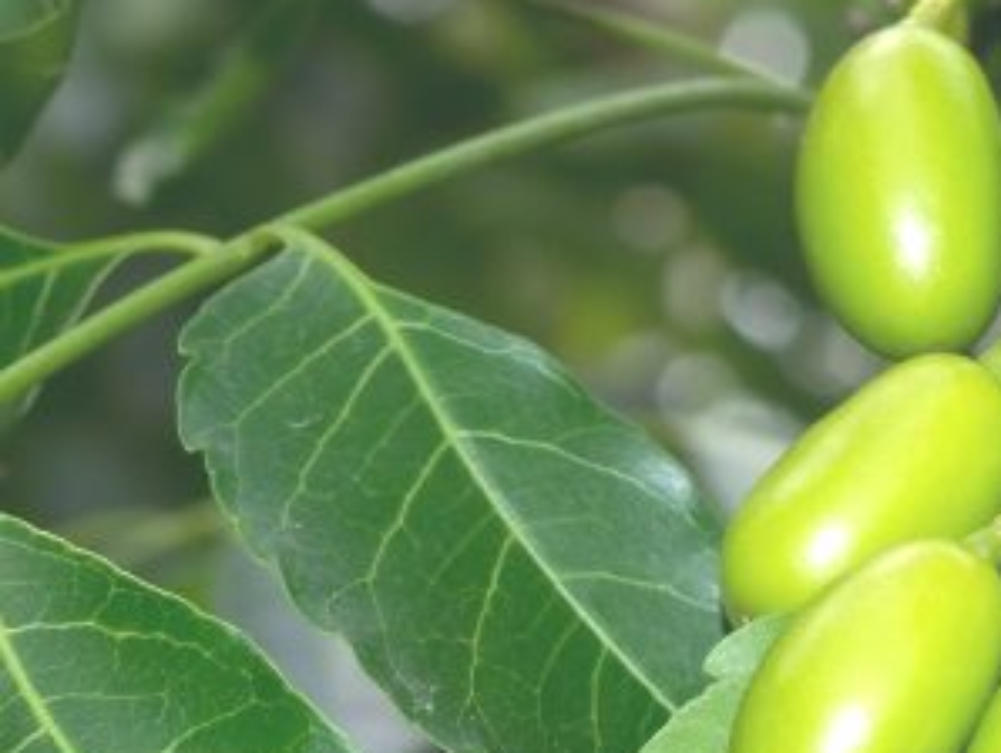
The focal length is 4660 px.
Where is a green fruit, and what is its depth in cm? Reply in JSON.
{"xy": [905, 193], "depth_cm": 25.0}
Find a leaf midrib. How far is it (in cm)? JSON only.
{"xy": [468, 455], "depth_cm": 26.3}
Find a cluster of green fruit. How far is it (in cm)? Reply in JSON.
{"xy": [969, 462], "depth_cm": 23.9}
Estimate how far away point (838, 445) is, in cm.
23.7
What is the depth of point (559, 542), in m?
0.26
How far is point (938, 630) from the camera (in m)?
0.23
